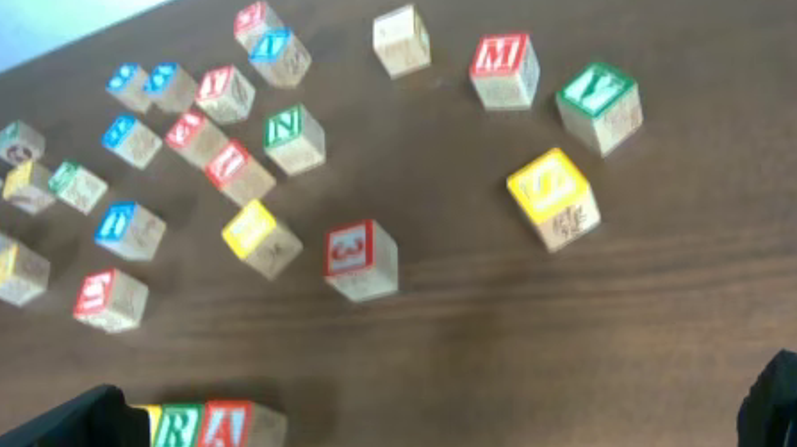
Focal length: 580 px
Holding the camera still, in which sideways direction must the block seen at <548, 186> be moved to be centred in the image?
left
quick one: does the red-lettered cube seen at <195, 138> move right or left to get to the block seen at <548, 186>?
right
Reply with right or left: which side of the block seen at <548, 186> is the green-topped cube seen at <295, 132> on in the image?
left
Given a maximum jaw aperture of 1.6 cm, is the block seen at <548, 186> narrow enough to be grasped between the jaws? Return a boolean.
false
